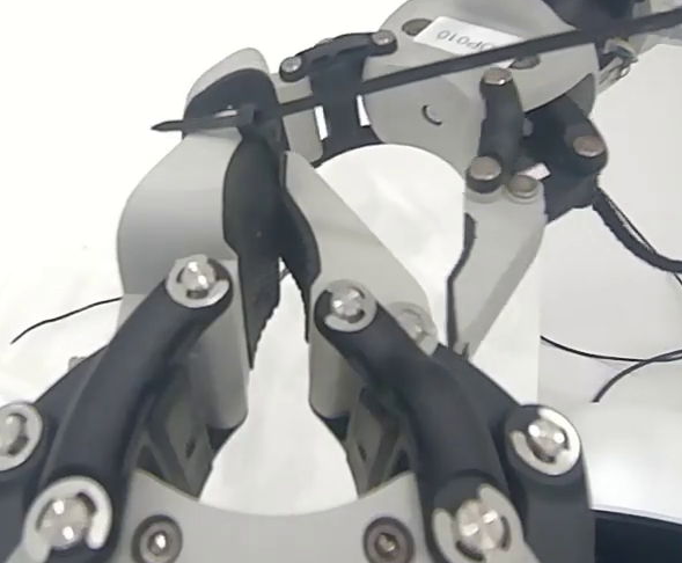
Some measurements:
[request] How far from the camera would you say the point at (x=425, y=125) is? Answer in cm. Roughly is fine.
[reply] The point at (x=425, y=125) sits about 18 cm away.
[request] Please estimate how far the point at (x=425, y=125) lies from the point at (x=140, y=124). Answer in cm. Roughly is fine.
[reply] It's about 25 cm.
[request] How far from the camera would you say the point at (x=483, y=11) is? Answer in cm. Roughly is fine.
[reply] About 18 cm.
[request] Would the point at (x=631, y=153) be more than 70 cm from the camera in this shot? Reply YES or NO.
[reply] YES
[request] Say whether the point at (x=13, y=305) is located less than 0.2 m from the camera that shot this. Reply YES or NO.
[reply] NO
